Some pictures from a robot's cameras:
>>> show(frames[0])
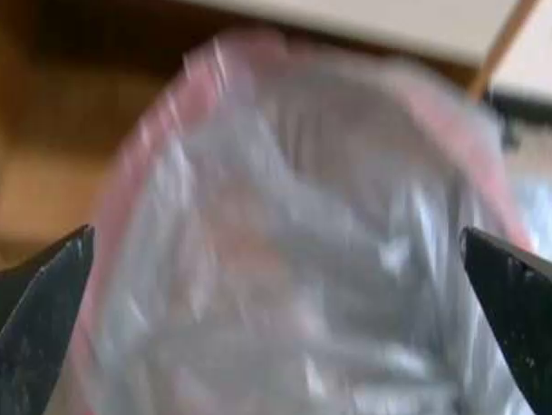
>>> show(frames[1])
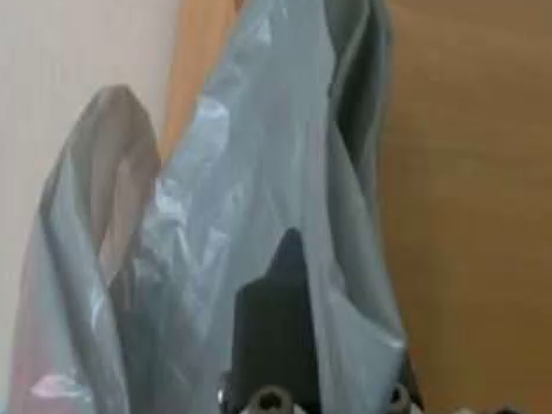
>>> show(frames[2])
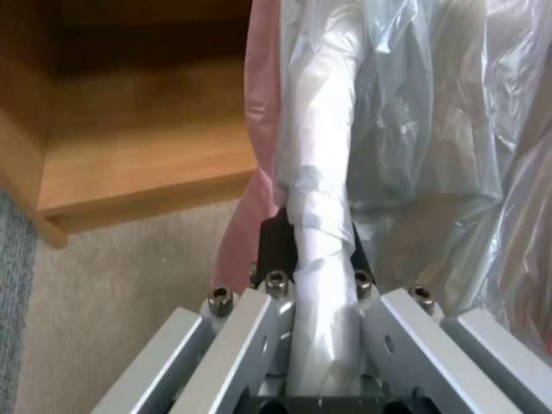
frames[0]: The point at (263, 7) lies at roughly 28.9cm from the camera.
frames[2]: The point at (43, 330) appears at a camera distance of 35.6cm.
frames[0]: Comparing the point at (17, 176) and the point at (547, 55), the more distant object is the point at (547, 55).
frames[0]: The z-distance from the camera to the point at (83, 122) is 47.6cm.
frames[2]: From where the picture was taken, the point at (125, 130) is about 41.5cm away.
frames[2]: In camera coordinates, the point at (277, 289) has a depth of 10.0cm.
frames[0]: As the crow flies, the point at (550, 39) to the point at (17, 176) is 81.6cm.
